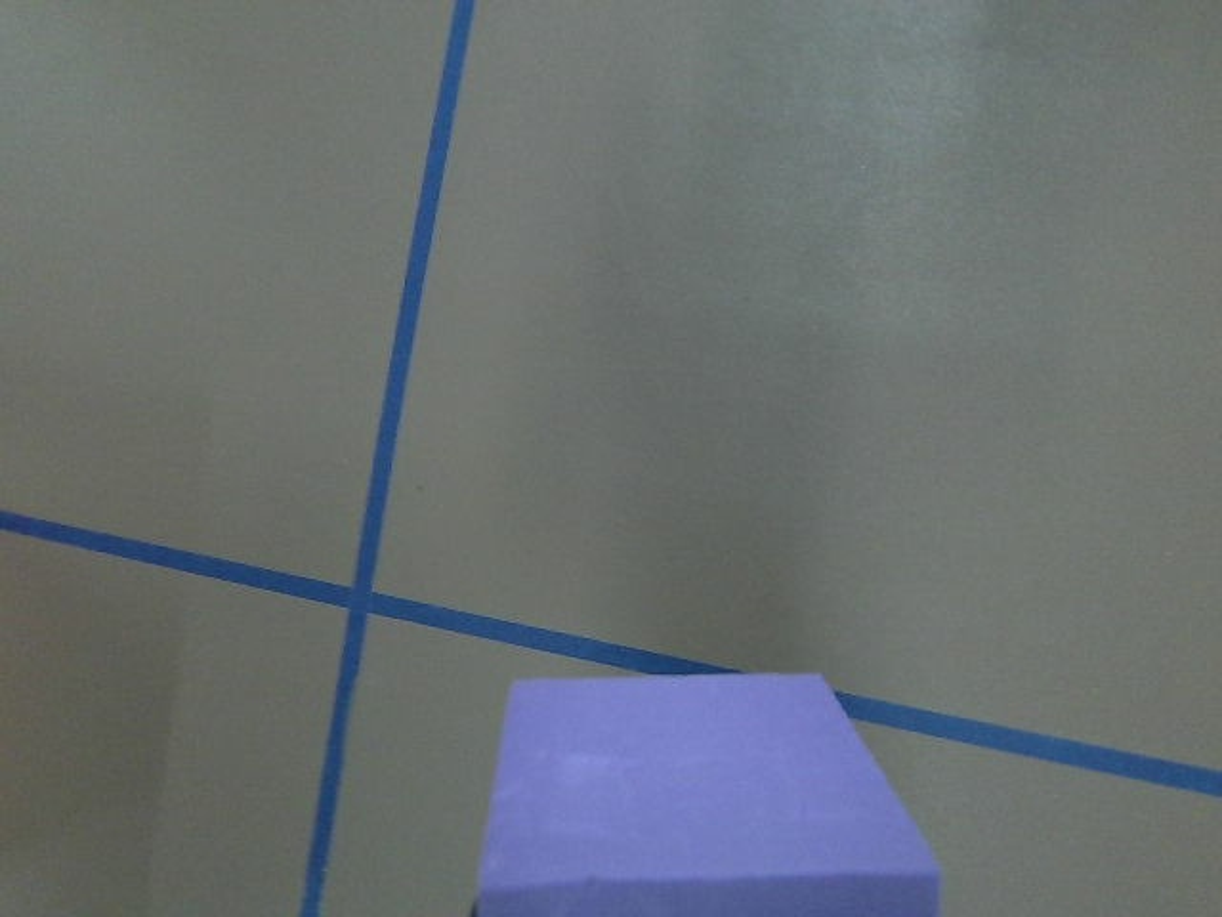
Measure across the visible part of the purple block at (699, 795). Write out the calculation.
True size ≈ 6.1 cm
Opposite edges: (493, 795), (894, 795)
Size in pixels = 894 − 493 = 401 px
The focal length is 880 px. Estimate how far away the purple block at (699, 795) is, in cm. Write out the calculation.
Depth = focal length × true size ÷ size in pixels = 880 × 6.1 ÷ 401 = 13.4 cm
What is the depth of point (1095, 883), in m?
0.373
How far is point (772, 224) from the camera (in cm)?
40.9
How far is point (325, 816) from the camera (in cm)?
44.2
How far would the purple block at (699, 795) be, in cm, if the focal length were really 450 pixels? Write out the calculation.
Depth = focal length × true size ÷ size in pixels = 450 × 6.1 ÷ 401 = 6.8 cm
